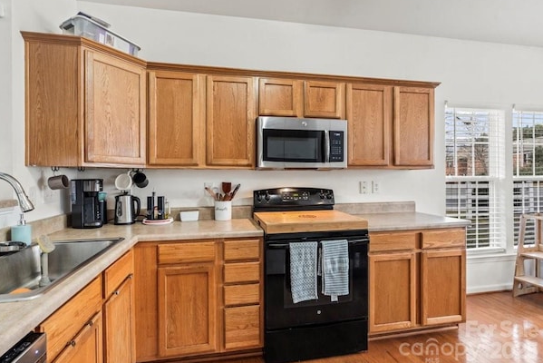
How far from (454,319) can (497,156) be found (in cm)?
194

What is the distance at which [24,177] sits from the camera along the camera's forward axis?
177cm

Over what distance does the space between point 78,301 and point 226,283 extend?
99cm

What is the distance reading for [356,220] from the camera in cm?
221

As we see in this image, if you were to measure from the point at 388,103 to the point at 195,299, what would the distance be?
222 cm

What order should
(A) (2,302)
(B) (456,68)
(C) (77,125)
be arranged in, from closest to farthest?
1. (A) (2,302)
2. (C) (77,125)
3. (B) (456,68)

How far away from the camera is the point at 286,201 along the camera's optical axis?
2658 millimetres

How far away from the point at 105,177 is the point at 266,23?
195 centimetres

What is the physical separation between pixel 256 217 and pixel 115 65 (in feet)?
4.86

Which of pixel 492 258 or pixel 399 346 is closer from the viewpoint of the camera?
pixel 399 346

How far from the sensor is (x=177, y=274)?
198cm

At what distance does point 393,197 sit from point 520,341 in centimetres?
145

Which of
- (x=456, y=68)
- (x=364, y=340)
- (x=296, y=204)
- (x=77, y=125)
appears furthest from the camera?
(x=456, y=68)

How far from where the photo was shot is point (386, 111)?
265 centimetres

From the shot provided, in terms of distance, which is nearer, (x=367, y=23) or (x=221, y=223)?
(x=221, y=223)

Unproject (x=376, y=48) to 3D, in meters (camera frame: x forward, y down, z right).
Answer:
(2.99, -1.32, 1.04)

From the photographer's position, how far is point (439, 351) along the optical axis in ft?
7.28

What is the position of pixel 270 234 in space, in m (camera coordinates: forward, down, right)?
(2.06, 0.36, -0.01)

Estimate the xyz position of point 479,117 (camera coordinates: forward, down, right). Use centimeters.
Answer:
(330, -69, 227)

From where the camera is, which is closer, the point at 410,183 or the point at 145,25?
the point at 145,25

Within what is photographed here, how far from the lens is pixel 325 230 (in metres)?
2.14

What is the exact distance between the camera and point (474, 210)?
10.8 feet

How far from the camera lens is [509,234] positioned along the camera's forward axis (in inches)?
133
